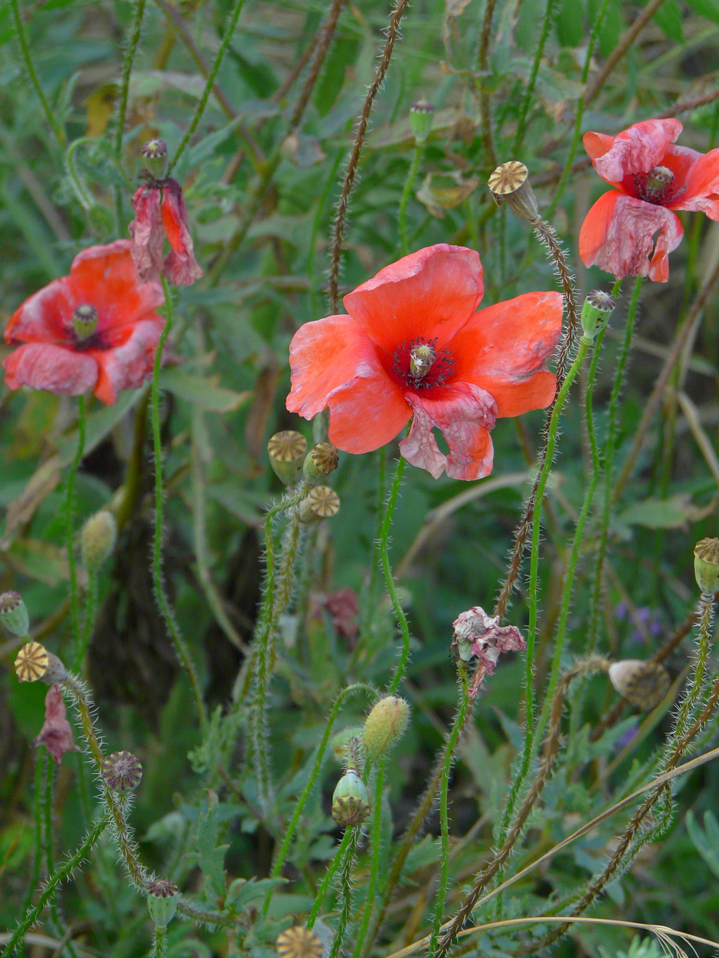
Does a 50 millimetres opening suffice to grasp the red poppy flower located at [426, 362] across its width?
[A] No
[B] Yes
A
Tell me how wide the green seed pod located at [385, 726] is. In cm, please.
0.9 centimetres.
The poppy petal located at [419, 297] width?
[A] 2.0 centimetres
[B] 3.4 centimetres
B
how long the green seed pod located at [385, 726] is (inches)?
0.6 inches.
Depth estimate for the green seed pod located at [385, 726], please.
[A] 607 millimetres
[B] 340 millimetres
B
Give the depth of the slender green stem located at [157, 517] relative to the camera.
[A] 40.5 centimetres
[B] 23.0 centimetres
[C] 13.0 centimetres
A
